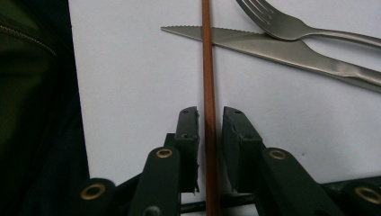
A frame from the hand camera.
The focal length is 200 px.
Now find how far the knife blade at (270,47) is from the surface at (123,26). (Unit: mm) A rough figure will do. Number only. 107
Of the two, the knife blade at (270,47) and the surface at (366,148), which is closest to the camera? surface at (366,148)
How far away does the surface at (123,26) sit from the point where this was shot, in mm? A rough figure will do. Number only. 147
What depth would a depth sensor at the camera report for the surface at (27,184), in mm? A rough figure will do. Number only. 182
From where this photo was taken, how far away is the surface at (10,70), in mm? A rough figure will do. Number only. 173
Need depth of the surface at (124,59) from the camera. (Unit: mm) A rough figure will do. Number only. 138
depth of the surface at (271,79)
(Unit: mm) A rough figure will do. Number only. 121
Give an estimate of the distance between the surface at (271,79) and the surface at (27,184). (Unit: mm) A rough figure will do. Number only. 230
